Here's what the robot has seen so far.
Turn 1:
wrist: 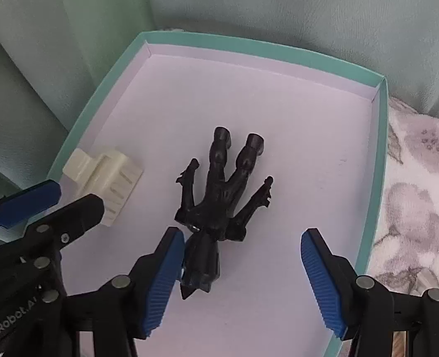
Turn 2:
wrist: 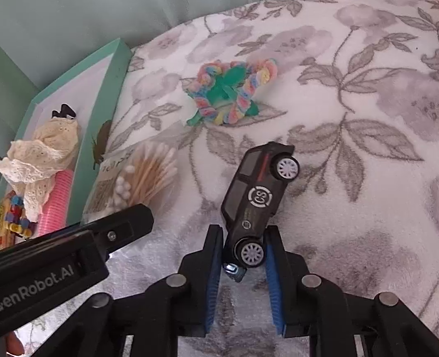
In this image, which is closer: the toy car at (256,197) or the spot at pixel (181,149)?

toy car at (256,197)

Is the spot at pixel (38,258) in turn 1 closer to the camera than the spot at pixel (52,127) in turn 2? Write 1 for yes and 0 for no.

1

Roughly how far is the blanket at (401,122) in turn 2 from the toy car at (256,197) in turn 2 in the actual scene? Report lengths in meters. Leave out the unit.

0.111

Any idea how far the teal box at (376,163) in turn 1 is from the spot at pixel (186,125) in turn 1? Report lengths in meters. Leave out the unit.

0.147

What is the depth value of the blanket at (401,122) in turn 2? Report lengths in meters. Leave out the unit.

0.131

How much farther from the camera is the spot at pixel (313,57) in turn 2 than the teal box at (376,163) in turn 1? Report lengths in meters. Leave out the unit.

0.034

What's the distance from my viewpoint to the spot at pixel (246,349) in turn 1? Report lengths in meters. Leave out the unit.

0.138

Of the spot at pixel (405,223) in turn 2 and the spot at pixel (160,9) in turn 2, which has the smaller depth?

spot at pixel (405,223) in turn 2

